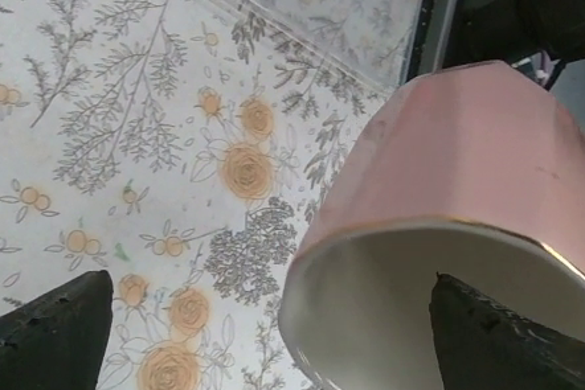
From the wrist camera, does the mug @ (466, 189) show up left or right of the gripper?

Right

